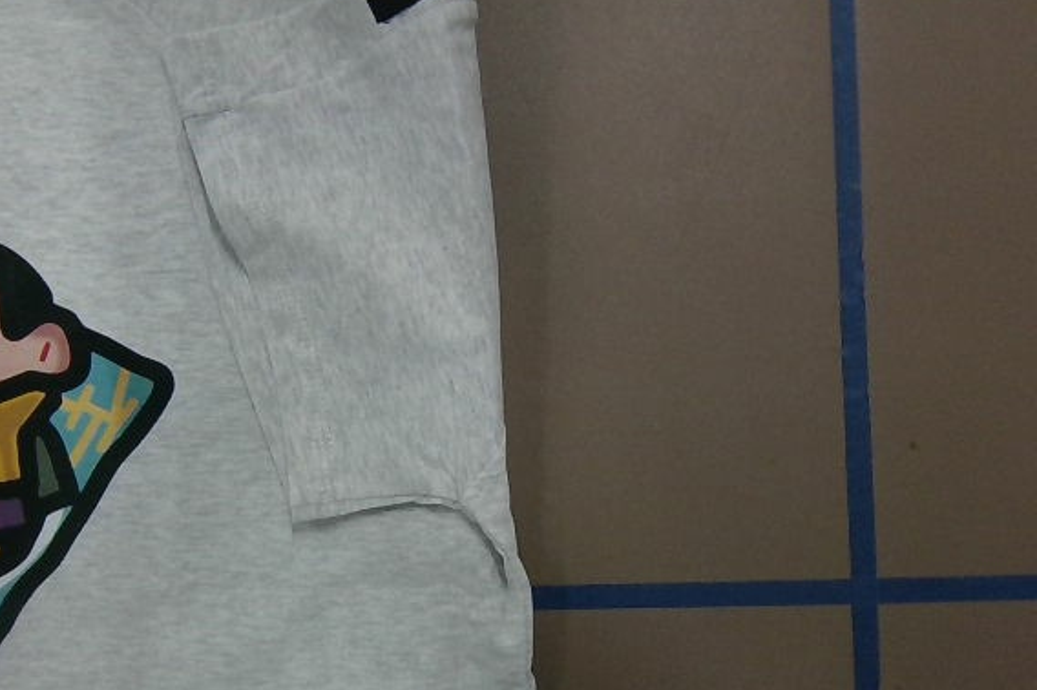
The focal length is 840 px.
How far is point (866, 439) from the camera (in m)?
0.334
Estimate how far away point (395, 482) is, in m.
0.338
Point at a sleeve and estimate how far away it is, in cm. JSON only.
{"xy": [333, 110], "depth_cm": 34.5}
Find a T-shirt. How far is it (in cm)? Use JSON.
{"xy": [199, 590], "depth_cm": 34.7}
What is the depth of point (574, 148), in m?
0.345
